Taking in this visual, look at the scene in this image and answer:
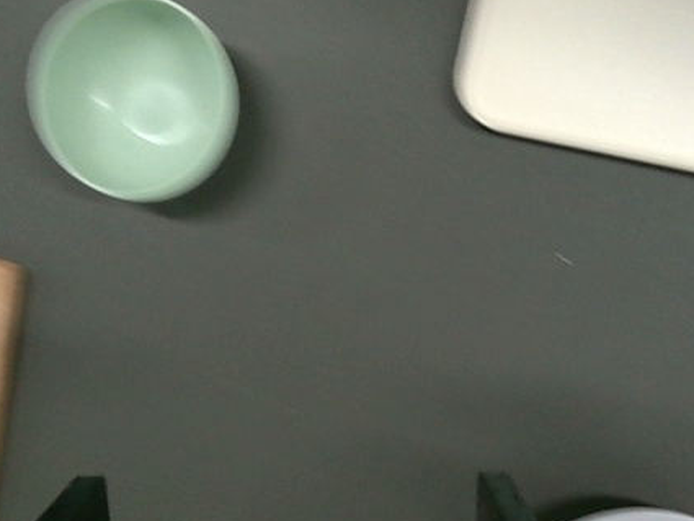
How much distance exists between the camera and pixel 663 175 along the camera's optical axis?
0.468 m

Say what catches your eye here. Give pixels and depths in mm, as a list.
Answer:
- green bowl [134, 92]: 460 mm
- bear tray [671, 25]: 450 mm

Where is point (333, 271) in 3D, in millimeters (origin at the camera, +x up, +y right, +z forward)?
(-9, -10, 484)

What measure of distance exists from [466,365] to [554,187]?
0.149 meters

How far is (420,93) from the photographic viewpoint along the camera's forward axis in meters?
0.467

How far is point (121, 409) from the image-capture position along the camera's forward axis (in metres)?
0.504

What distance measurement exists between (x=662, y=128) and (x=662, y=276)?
0.109 meters

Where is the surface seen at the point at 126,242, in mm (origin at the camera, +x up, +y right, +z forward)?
(14, -171, 487)

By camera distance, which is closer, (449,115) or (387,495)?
(449,115)

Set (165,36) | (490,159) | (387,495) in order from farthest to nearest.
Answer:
(387,495), (490,159), (165,36)

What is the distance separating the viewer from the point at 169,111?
46.0cm

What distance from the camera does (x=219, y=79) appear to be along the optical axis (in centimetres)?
41.4

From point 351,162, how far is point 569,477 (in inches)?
11.80

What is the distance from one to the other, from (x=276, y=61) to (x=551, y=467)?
0.377 m

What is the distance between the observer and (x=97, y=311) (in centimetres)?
49.5

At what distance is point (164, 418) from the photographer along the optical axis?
0.504m

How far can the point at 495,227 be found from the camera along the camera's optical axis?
1.564 ft

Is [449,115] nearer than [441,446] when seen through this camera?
Yes
